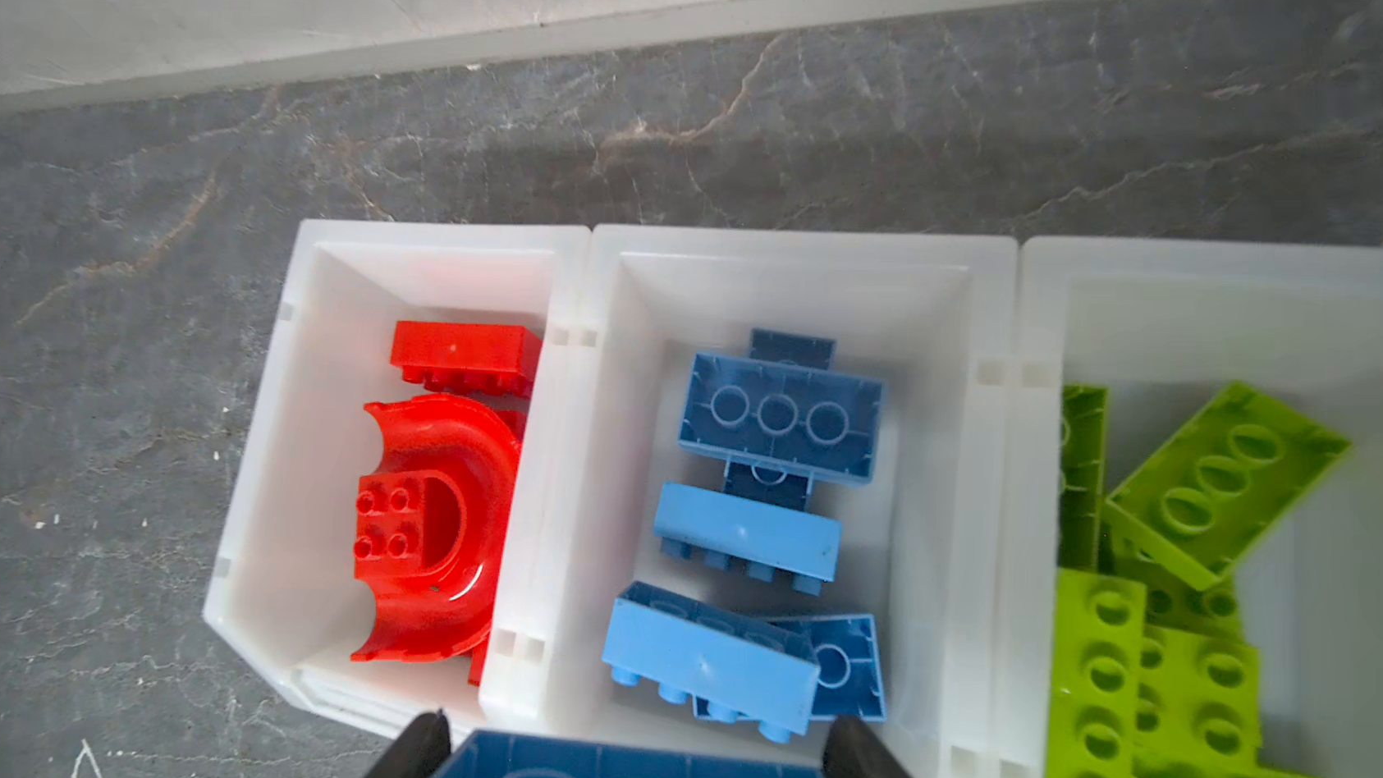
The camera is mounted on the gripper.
Camera-to-lime green lego at pixel (1225, 478) range in cm? Digits only. 17.0
Camera-to-blue brick at pixel (716, 656) range in cm? Digits only. 16.4
Whats the length of the blue brick at pixel (716, 656)
In cm, please. Digits only. 6.2
Based on this photo, what's the distance between the lime green lego at pixel (1225, 478) and the blue brick at pixel (716, 656) in cm? Digits only. 16.6
